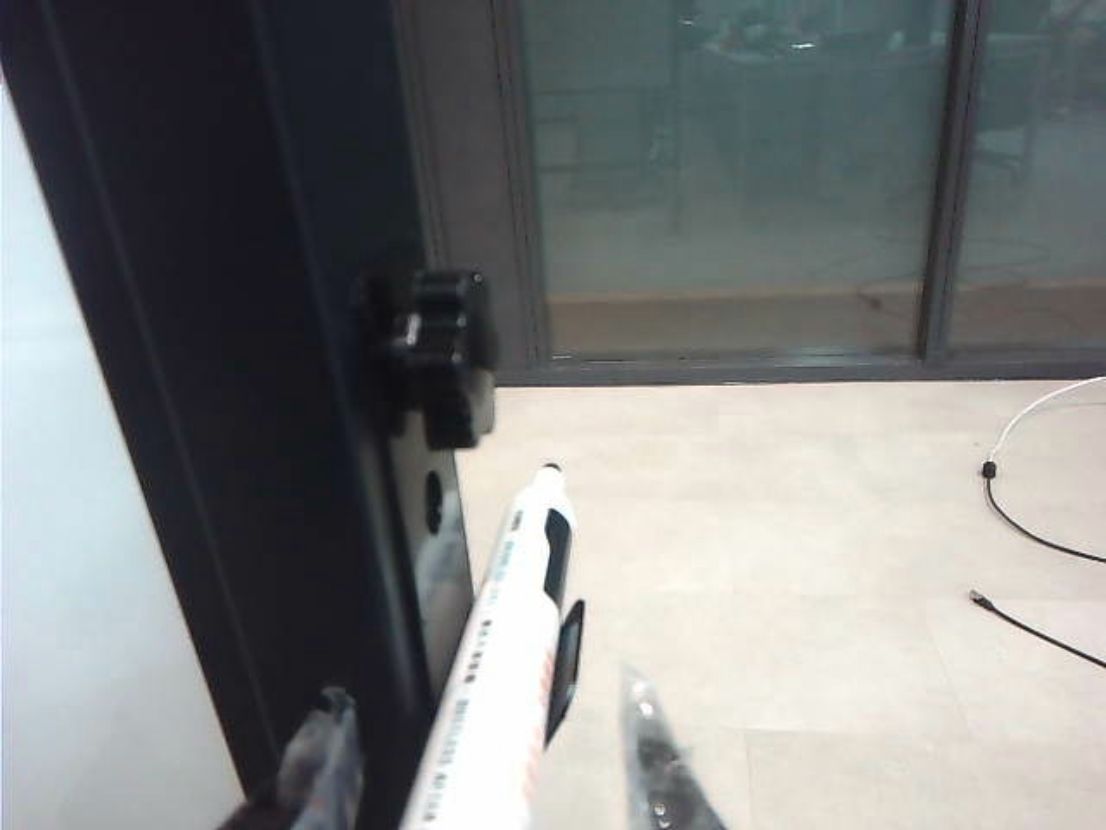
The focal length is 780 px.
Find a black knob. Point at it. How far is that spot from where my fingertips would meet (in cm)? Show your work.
Where the fingertips would meet: pixel (489, 718), depth ≈ 9.6 cm
Black knob: pixel (443, 346), depth ≈ 9.0 cm
Ahead = object depth − fingertip depth = 9.0 − 9.6 = -0.6 cm
Right of the fingertips ≈ -0.5 cm
Down from the fingertips ≈ -4.5 cm
Distance = √(ahead² + right² + down²) = √((-0.6)² + (-0.5)² + (-4.5)²) = 4.6 cm
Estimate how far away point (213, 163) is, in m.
0.072
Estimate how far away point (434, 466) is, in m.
0.109
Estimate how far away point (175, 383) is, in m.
0.083
